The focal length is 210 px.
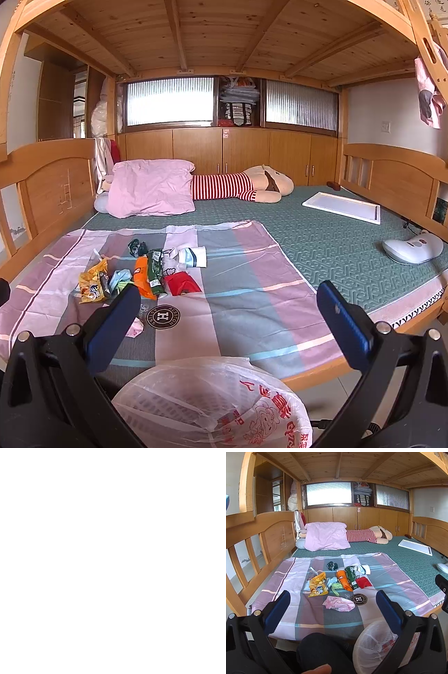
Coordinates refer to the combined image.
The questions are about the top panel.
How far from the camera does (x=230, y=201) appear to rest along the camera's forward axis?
129.5cm

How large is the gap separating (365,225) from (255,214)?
0.605 m

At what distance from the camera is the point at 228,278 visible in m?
0.595

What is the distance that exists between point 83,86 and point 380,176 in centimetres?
499.6

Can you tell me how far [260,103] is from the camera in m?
1.541

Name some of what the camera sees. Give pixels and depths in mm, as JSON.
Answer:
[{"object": "lined bin", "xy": [212, 403], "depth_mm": 282}]

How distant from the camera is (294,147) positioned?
1627mm

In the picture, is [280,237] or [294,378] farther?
[280,237]

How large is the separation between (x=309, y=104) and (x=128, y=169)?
153.8 cm

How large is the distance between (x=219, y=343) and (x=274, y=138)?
157.5 cm

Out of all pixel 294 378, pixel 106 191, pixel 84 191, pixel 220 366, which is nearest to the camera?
pixel 220 366

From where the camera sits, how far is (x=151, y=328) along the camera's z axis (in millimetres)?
417

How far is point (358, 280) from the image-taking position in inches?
21.48

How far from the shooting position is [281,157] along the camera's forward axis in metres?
1.651

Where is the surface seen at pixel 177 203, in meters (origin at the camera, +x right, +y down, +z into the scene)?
(-0.248, -0.108, 1.100)

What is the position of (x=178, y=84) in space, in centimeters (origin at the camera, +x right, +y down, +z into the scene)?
(-36.9, -111.0, 139.8)

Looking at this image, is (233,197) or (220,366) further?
(233,197)

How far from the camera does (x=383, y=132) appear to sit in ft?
3.728
